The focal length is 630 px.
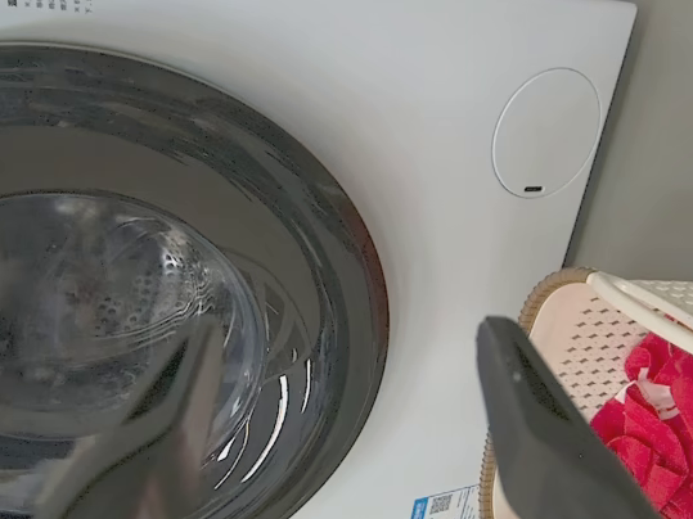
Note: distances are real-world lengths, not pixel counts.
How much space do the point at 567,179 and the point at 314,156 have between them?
0.795ft

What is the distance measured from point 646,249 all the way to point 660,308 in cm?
17.3

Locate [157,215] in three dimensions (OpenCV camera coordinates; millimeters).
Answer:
(-124, -28, 421)

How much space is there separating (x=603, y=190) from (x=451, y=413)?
0.254m

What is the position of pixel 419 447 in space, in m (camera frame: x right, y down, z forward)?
(0.073, 0.191, 0.643)

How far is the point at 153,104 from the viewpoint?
37.3cm

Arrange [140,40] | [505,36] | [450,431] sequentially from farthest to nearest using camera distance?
[450,431], [505,36], [140,40]

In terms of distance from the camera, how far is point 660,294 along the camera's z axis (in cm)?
37.7

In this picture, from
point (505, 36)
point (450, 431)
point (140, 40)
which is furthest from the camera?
point (450, 431)

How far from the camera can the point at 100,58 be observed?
35.6 centimetres

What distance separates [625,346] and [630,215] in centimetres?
11.0

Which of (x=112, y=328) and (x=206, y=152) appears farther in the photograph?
(x=112, y=328)

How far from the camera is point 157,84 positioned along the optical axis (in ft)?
1.216

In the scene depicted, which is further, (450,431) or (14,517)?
(450,431)

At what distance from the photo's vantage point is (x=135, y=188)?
1.284 feet

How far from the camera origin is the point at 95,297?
1.514 feet

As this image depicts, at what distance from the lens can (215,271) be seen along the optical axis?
46.2 centimetres

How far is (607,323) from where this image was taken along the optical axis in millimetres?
482

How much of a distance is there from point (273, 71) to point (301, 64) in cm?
1.9

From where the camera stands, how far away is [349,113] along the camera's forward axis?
450 mm

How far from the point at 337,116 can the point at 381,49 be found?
53 millimetres

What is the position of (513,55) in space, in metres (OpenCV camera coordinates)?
(0.121, -0.148, 0.477)
